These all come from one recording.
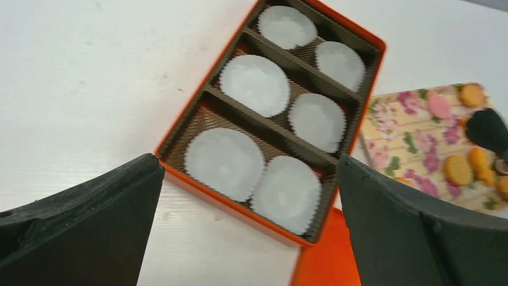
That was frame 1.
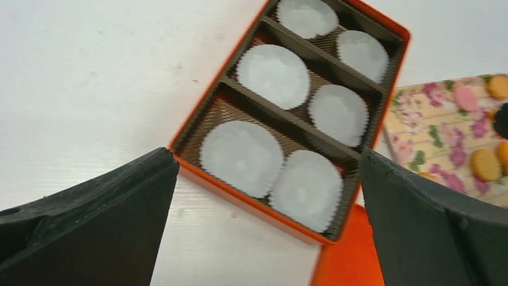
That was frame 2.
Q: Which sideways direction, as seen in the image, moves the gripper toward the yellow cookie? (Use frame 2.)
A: right
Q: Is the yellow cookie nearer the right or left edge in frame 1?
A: right
